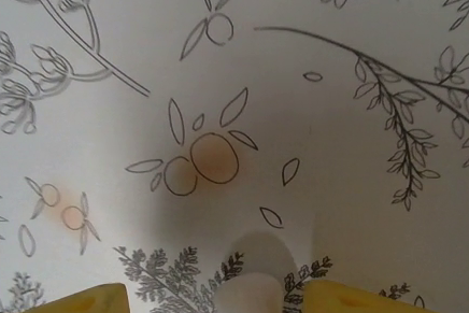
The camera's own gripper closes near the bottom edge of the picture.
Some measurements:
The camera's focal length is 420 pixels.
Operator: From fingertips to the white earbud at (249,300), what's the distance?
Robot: 1.5 centimeters, roughly.
